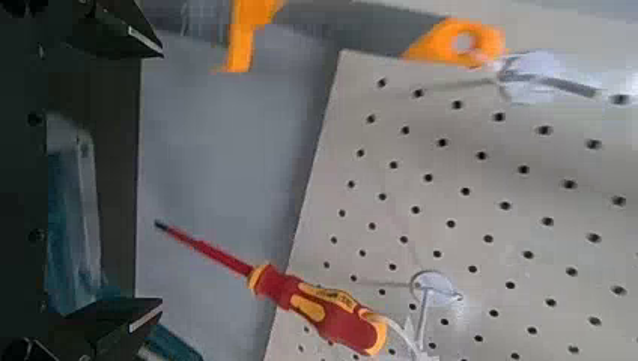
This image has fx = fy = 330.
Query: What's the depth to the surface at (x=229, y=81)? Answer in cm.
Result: The camera's distance to the surface at (x=229, y=81) comes out to 34.4cm.
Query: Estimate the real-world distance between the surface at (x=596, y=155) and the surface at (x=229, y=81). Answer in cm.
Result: The surface at (x=596, y=155) and the surface at (x=229, y=81) are 32.6cm apart.
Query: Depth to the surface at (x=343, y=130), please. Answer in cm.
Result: Looking through the camera, the surface at (x=343, y=130) is about 29.9cm away.
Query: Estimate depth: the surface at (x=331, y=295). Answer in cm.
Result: The distance from the camera to the surface at (x=331, y=295) is 22.8cm.
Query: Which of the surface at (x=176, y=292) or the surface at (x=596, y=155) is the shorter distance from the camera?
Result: In the comparison between the surface at (x=176, y=292) and the surface at (x=596, y=155), the closer to the camera is the surface at (x=596, y=155).
